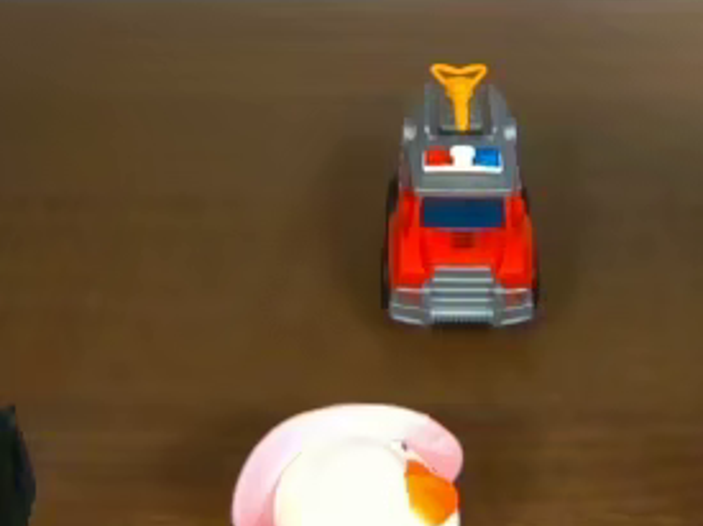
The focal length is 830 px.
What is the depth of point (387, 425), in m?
0.26
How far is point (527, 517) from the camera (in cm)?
27.4
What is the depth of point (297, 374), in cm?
32.4
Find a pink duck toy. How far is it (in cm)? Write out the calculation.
Position in the image: (348, 496)
Edges: (233, 510), (456, 510)
Apparent span = 456 - 233 = 223 px
Real span ≈ 6.7 cm
Distance = focal length × real span / apparent span = 830 × 6.7 / 223 = 24.9 cm
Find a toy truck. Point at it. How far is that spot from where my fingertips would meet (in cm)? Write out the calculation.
Where the fingertips would meet: at (419, 451), depth ≈ 9.5 cm
Toy truck: at (461, 256), depth ≈ 32.4 cm
Forward = object depth - fingertip depth = 32.4 - 9.5 = 22.9 cm
Right of the fingertips ≈ 1.4 cm
Down from the fingertips ≈ 0.5 cm
Distance = √(forward² + right² + down²) = √(22.9² + 1.4² + 0.5²) = 22.9 cm
